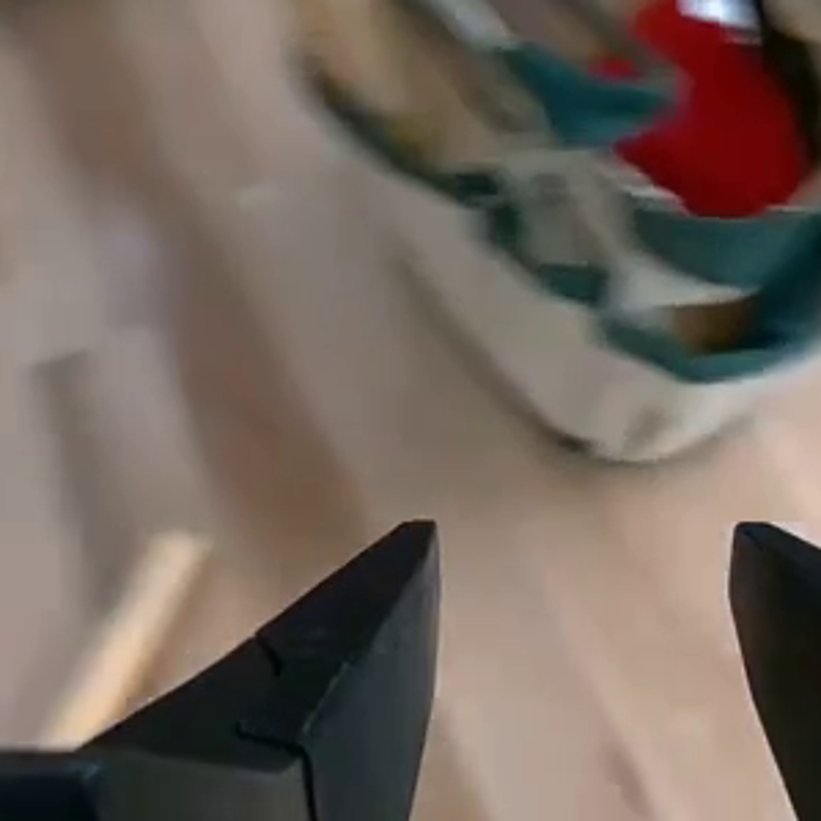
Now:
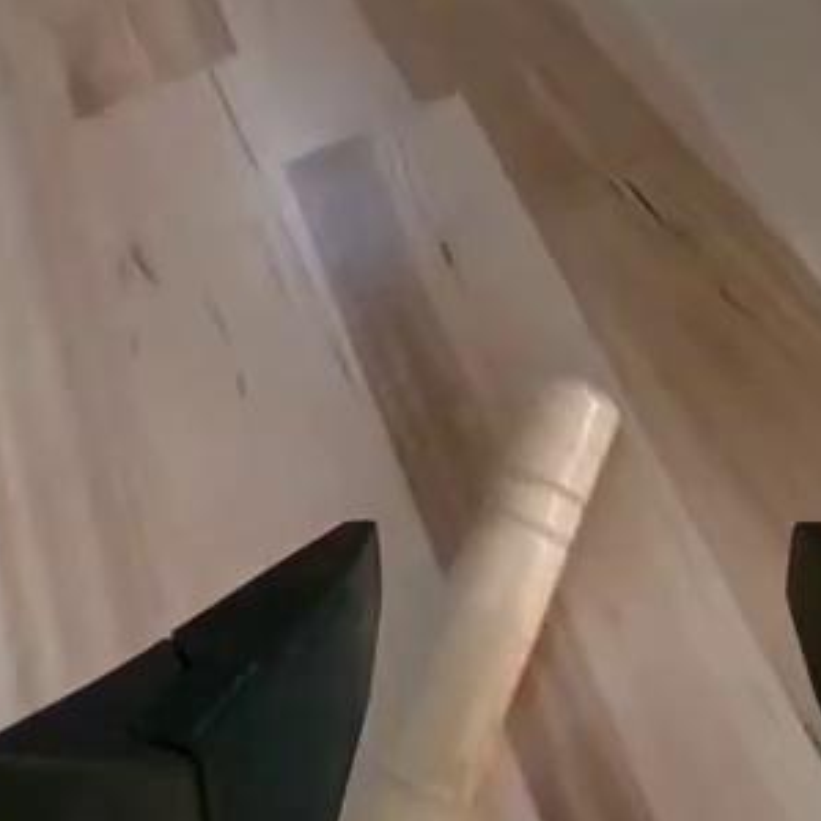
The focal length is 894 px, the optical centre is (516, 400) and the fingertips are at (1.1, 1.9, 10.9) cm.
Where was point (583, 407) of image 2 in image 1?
[186, 544]
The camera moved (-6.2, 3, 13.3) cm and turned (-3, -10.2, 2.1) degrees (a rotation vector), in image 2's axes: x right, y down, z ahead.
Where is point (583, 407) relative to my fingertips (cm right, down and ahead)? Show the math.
In image 1: (186, 544)
Lens distortion: small
Corrected for the turn = (186, 544) rotated by (3, 10.2, -2.1) degrees = (363, 499)
Disparity in x = 363 - 583 = -220 px
Pixels from centre = 363 - 516 = -153 px
Depth = (focal length * move right - pixels from centre * move ahead) / disparity = (894 * (-6.2) - (-153) * 13.3) / (-220) = (-5542.8 - (-2034.9)) / (-220) = -3507.9 / (-220) = 15.9 cm
Right of the camera = (x - centre x) * depth / focal length = (583 - 516) * 15.9 / 894 = 1.2 cm
Down from the camera = (y - centre y) * depth / focal length = (407 - 400) * 15.9 / 894 = 0.1 cm
Offset = (right, down, depth) - fingertips = (1.2, 0.1, 15.9) - (1.1, 1.9, 10.9) = (0.1, -1.8, 5.0) cm
Between the fingers? no
